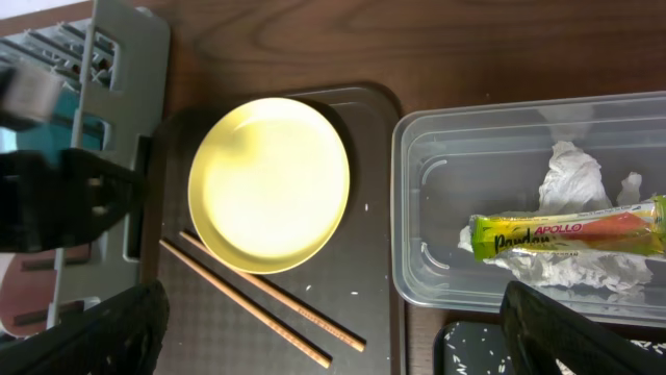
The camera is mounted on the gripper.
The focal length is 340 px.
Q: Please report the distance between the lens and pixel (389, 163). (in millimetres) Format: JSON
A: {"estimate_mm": 340}
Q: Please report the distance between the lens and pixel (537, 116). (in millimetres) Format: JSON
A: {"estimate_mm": 245}
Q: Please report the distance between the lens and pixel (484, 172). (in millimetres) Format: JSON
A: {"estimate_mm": 312}
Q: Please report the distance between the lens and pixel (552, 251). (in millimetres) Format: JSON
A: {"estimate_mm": 250}
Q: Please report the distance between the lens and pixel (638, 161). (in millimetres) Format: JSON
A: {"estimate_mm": 275}
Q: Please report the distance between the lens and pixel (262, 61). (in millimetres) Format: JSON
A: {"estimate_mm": 405}
